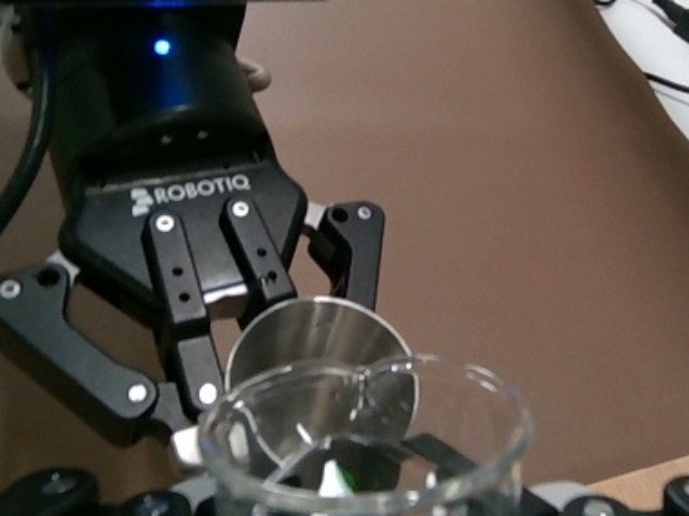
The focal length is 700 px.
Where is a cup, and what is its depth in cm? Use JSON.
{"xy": [370, 480], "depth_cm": 14.4}
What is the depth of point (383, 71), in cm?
57.8
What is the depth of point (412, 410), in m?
0.147
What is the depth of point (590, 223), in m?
0.520
